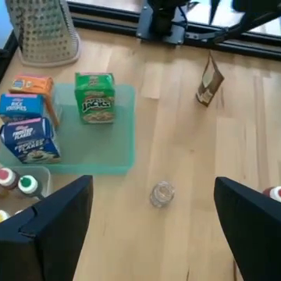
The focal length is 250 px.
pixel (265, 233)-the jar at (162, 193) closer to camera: pixel (265, 233)
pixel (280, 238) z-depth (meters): 0.067
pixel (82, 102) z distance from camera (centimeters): 49.2
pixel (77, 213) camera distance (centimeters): 8.4
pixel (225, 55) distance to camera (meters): 0.696
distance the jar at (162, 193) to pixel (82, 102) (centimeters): 23.4
